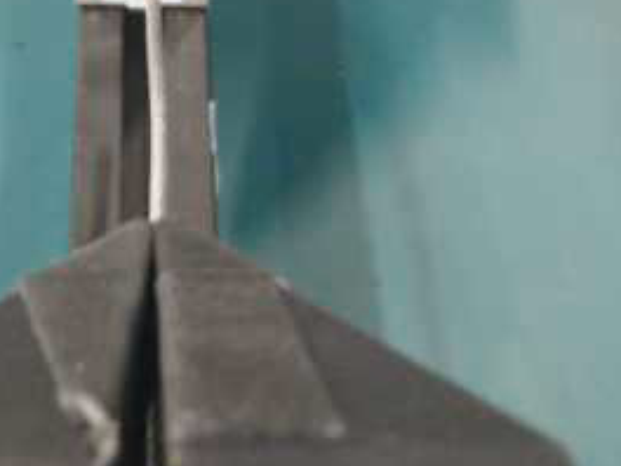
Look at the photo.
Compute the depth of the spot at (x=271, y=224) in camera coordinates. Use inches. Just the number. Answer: 9.9
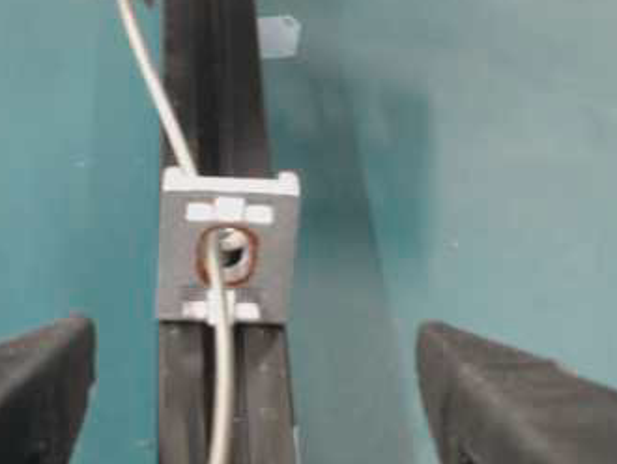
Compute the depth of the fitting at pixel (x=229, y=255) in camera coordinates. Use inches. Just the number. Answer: 6.9
